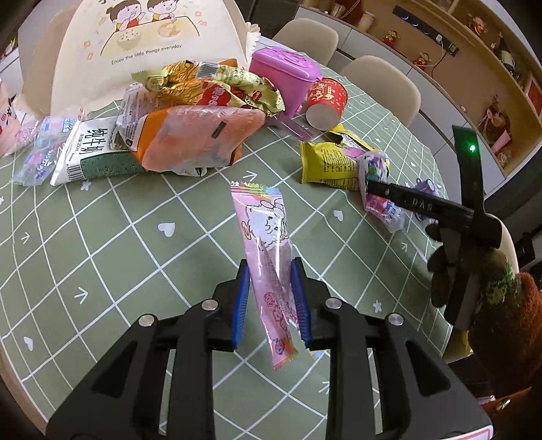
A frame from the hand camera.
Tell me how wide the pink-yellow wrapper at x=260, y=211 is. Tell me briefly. Around 0.8 inches across.
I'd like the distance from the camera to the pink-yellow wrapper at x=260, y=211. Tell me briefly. Around 4.5 inches.
